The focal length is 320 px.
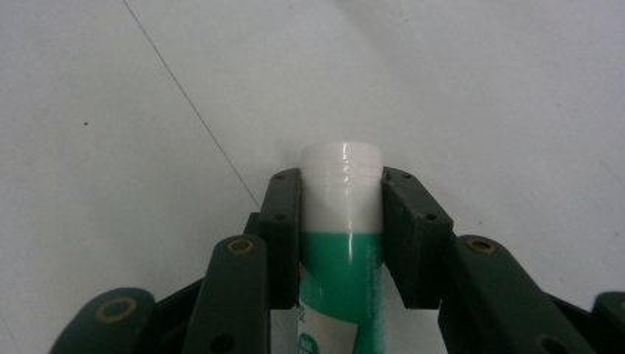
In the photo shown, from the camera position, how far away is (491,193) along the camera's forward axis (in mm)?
112

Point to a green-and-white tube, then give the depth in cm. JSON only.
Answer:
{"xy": [342, 244], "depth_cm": 7.4}

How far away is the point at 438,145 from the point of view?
11.5 centimetres

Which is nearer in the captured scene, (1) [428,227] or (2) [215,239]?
(1) [428,227]

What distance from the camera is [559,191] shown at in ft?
0.365

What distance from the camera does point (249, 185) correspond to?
11.4cm

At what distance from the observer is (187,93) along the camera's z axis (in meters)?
0.120

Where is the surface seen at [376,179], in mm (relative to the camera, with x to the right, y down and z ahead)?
(17, 0, 82)

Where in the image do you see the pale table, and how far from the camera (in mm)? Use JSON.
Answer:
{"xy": [109, 111], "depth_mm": 120}

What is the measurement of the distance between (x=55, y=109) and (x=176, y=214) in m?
0.063

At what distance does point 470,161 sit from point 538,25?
61mm

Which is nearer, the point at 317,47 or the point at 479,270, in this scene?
the point at 479,270

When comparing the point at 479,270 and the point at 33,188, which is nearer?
the point at 479,270

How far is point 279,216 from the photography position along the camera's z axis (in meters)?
0.073

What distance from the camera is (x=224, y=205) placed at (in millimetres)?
113

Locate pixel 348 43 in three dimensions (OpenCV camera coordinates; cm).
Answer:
(1.4, -5.1, 12.2)

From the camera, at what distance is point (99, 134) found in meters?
0.118

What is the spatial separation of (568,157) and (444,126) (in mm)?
45

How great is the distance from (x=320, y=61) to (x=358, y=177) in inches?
2.46
